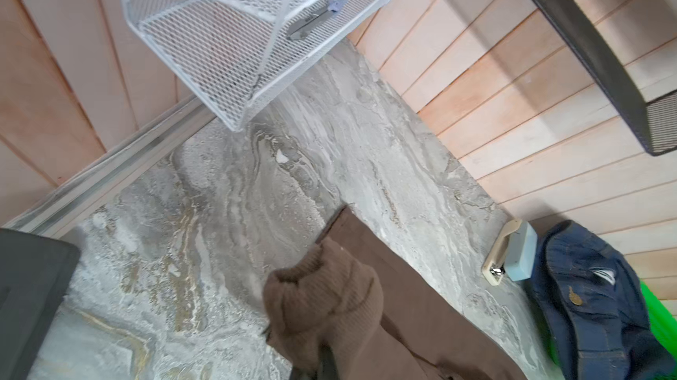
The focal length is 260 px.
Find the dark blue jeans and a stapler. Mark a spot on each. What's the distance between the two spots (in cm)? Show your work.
Dark blue jeans: pixel (584, 279), depth ≈ 47.9 cm
Stapler: pixel (510, 256), depth ≈ 48.2 cm
Gap across the image ≈ 13.7 cm
Depth gap = 48.2 - 47.9 = 0.3 cm
Total distance = √(gap across the image² + depth gap²) = √(13.7² + 0.3²) = 13.7 cm
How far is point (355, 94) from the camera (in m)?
0.500
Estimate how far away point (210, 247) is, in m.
0.327
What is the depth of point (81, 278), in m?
0.271
